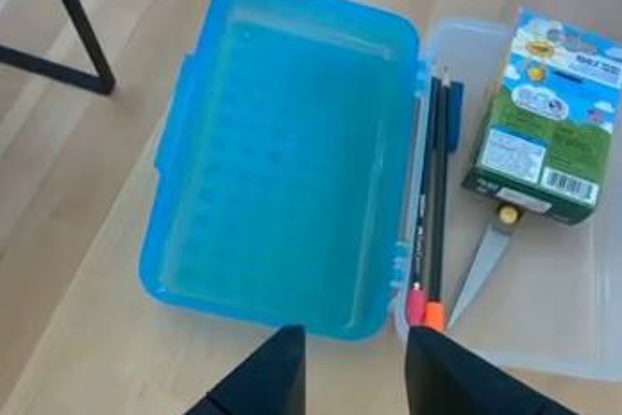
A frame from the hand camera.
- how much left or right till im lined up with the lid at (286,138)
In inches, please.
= left 0.8
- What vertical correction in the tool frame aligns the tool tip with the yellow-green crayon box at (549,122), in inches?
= up 0.7
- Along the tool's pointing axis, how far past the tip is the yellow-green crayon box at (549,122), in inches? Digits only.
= 9.9
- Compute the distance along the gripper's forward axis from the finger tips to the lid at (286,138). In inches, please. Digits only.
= 10.7
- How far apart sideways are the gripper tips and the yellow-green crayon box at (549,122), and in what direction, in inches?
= right 5.3
